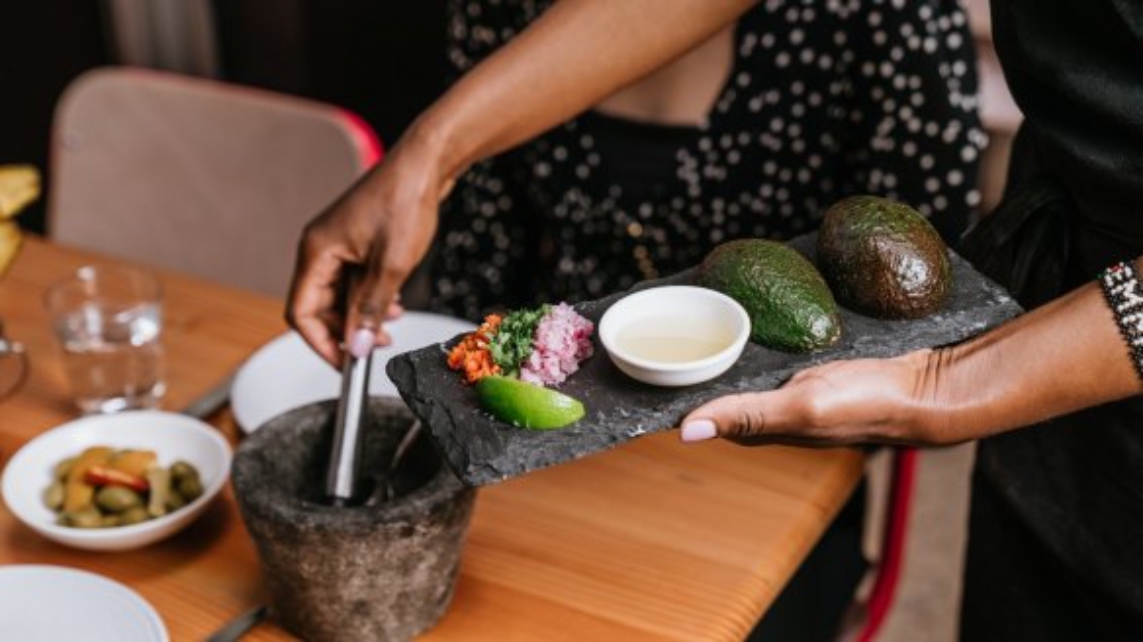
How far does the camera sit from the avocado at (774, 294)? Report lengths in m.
1.21 m
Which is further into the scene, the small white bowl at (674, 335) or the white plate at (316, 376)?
The white plate
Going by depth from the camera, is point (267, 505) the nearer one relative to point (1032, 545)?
Yep
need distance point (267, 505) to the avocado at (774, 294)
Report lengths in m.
0.35 m
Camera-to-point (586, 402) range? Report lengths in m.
1.20 m
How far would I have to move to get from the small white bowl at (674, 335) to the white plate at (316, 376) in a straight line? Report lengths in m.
0.48 m
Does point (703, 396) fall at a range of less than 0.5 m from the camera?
Nope
